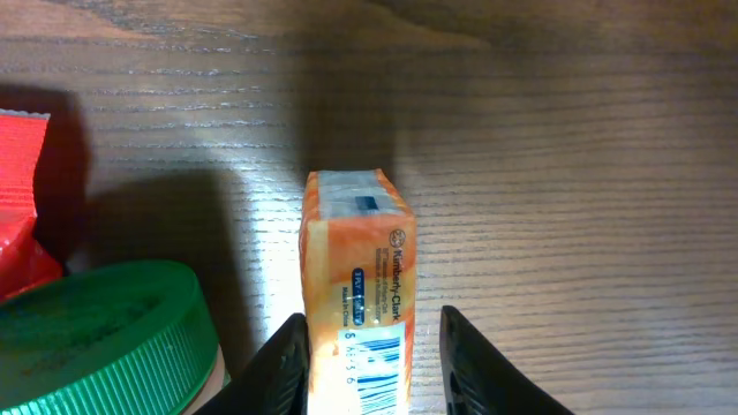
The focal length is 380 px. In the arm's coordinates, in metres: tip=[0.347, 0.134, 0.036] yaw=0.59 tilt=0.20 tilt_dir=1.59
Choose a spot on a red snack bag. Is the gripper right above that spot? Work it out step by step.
Red snack bag: pixel (29, 269)
Going straight down, the gripper lands at: (364, 343)
Gap right in the image ≈ -0.098 m
Gap up in the image ≈ 0.010 m
Image right, in the arm's axes = (cos(yaw), sin(yaw)) = (cos(0.59), sin(0.59)) = (0.831, 0.556)
Image up, in the arm's axes = (-sin(yaw), cos(yaw)) = (-0.556, 0.831)
Move = gap right * image right + gap up * image up = -0.098 * (0.831, 0.556) + 0.010 * (-0.556, 0.831) = (-0.087, -0.046) m
Target = tip + move = (0.347, 0.134) + (-0.087, -0.046) = (0.260, 0.088) m
Distance to move = sqrt((-0.087)^2 + (-0.046)^2) = 0.098 m
Lined up (within 0.02 m)? 0.098 >= 0.02, so no
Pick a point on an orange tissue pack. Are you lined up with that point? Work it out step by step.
Orange tissue pack: pixel (358, 229)
Going straight down, the gripper lands at: (364, 343)
Gap right in the image ≈ -0.002 m
Gap up in the image ≈ 0.033 m
Image right, in the arm's axes = (cos(yaw), sin(yaw)) = (cos(0.59), sin(0.59)) = (0.831, 0.556)
Image up, in the arm's axes = (-sin(yaw), cos(yaw)) = (-0.556, 0.831)
Move = gap right * image right + gap up * image up = -0.002 * (0.831, 0.556) + 0.033 * (-0.556, 0.831) = (-0.020, 0.026) m
Target = tip + move = (0.347, 0.134) + (-0.020, 0.026) = (0.327, 0.160) m
Distance to move = sqrt((-0.020)^2 + 0.026^2) = 0.033 m
Lined up (within 0.02 m)? 0.033 >= 0.02, so no
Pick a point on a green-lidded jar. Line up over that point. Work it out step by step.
Green-lidded jar: pixel (111, 351)
Going straight down, the gripper lands at: (364, 343)
Gap right in the image ≈ -0.059 m
Gap up in the image ≈ 0.003 m
Image right, in the arm's axes = (cos(yaw), sin(yaw)) = (cos(0.59), sin(0.59)) = (0.831, 0.556)
Image up, in the arm's axes = (-sin(yaw), cos(yaw)) = (-0.556, 0.831)
Move = gap right * image right + gap up * image up = -0.059 * (0.831, 0.556) + 0.003 * (-0.556, 0.831) = (-0.051, -0.030) m
Target = tip + move = (0.347, 0.134) + (-0.051, -0.030) = (0.296, 0.104) m
Distance to move = sqrt((-0.051)^2 + (-0.030)^2) = 0.059 m
Lined up before moving (within 0.02 m)? 0.059 >= 0.02, so no
